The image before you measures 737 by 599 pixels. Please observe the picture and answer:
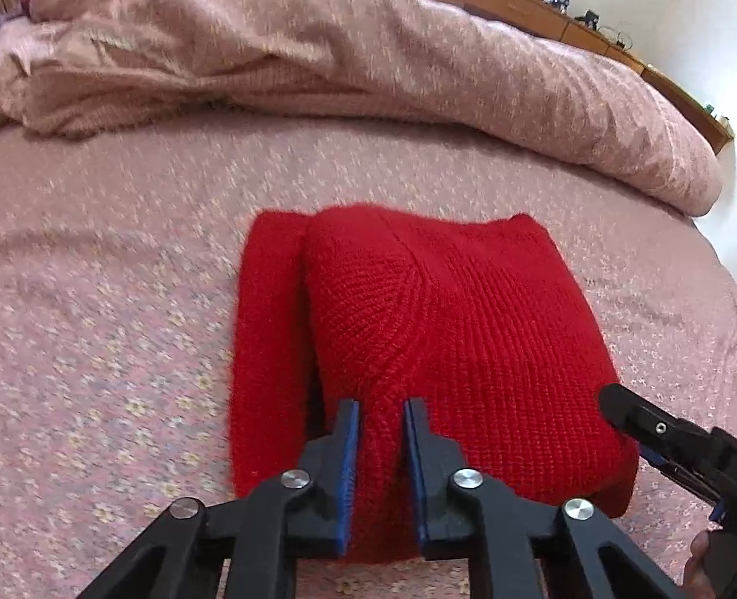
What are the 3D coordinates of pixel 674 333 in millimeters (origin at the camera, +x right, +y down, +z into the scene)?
(376, 36, 328)

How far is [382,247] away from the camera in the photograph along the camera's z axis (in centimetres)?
18.7

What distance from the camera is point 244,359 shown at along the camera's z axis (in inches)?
7.45

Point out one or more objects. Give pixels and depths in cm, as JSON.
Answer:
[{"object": "floral sheet", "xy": [87, 304], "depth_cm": 20.7}, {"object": "bed", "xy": [87, 274], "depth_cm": 22.0}]

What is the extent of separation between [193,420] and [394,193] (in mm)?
266

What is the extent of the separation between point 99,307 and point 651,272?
1.995ft

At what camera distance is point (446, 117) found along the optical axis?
0.418m

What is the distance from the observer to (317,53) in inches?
12.77

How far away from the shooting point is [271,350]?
0.191m

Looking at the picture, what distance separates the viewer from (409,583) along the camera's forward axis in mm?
152

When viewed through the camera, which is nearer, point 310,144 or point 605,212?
point 310,144

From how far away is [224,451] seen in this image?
0.178m

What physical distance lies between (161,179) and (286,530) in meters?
0.343

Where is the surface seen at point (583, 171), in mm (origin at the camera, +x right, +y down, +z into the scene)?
(355, -219, 503)

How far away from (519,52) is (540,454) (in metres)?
0.466

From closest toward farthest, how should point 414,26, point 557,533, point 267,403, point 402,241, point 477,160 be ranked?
point 557,533 → point 267,403 → point 402,241 → point 414,26 → point 477,160

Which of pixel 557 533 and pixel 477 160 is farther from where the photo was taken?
pixel 477 160

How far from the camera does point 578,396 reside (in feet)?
0.483
